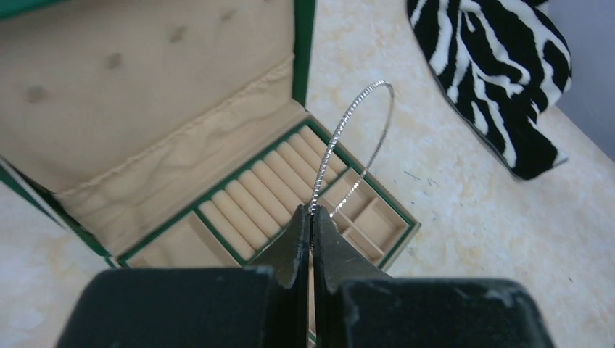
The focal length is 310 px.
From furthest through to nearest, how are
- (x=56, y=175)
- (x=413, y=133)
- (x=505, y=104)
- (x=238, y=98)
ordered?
(x=505, y=104)
(x=413, y=133)
(x=238, y=98)
(x=56, y=175)

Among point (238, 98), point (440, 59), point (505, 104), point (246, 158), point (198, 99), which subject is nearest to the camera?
point (198, 99)

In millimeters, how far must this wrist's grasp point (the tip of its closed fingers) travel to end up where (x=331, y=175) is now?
170

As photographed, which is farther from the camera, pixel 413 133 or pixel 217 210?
pixel 413 133

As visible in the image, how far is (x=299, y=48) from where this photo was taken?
0.938 ft

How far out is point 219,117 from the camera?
26.3cm

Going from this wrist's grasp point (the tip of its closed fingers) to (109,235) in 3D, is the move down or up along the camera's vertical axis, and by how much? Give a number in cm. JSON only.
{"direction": "down", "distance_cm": 2.8}

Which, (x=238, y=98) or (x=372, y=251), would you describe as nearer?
(x=238, y=98)

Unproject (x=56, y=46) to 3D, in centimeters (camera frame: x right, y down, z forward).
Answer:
(-12.1, -6.1, 14.7)

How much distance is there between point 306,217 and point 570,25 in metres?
0.699

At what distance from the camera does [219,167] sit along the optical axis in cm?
28.5

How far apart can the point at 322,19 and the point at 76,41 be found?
406 mm

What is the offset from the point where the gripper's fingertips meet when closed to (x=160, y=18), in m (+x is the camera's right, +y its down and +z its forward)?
(-0.087, -0.108, 0.028)

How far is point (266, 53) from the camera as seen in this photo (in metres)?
0.265

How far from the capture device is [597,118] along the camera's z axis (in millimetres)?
596

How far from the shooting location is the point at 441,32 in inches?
21.08

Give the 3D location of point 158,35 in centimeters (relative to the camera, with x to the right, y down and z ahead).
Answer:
(-9.1, -8.2, 18.2)

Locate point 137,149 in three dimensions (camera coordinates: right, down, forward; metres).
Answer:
(-0.124, -0.017, 0.221)

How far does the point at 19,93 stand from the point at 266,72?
175mm

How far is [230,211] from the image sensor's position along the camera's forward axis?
0.275 meters

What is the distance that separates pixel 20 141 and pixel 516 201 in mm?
537

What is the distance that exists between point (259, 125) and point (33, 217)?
0.718 feet

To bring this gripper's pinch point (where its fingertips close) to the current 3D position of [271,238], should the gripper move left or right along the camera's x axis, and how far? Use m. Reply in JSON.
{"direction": "left", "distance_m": 0.036}

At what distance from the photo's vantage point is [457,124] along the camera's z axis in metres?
0.481

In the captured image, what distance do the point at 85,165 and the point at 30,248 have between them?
0.465 ft

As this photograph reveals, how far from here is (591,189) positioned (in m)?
0.510

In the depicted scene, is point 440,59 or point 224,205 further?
point 440,59
